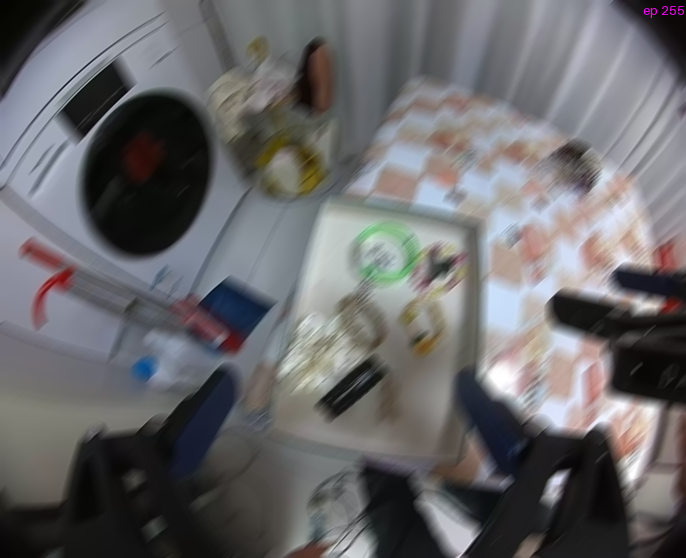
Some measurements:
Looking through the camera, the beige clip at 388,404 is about 27 cm away.
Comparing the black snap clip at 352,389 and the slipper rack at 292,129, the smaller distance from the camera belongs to the black snap clip.
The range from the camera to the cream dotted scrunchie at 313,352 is 28 cm.
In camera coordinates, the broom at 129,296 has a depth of 45 cm.
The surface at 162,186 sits 60 cm from the camera.
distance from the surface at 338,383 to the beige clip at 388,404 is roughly 6 cm
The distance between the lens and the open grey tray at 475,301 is 29 cm.
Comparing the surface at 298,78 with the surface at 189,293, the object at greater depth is the surface at 189,293.
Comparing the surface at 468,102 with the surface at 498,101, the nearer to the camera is the surface at 468,102.
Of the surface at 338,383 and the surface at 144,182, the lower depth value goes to the surface at 338,383.
